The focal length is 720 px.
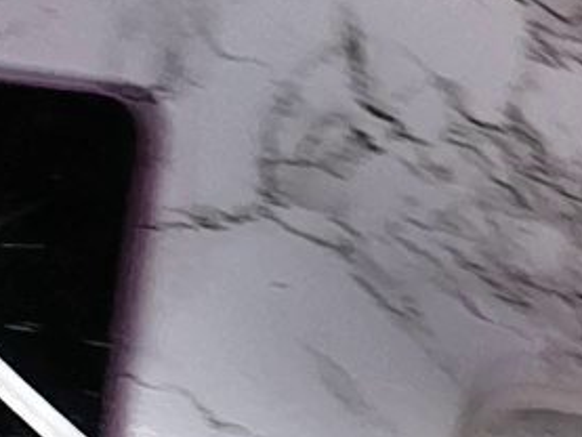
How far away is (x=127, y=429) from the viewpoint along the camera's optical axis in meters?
0.164

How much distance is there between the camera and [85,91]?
158 mm

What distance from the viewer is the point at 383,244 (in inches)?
6.22

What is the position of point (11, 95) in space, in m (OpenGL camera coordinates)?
(-0.066, 0.029, -0.160)

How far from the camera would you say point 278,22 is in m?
0.160

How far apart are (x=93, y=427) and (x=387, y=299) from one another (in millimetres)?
73

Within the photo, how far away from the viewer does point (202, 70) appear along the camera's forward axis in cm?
16.2

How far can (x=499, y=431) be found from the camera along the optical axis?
15.6 cm

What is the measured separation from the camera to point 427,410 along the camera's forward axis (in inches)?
6.19

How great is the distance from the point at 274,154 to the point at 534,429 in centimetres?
8.7

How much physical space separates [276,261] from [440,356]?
0.042 metres

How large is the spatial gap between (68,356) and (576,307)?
11.5 centimetres

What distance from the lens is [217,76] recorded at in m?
0.161

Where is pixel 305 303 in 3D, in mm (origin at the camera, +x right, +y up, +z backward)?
(3, -19, -160)

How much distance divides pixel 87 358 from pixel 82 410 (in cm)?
1.2

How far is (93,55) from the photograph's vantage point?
16.4cm

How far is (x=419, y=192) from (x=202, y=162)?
4.9 cm

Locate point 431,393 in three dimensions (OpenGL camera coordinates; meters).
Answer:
(0.031, -0.039, -0.157)
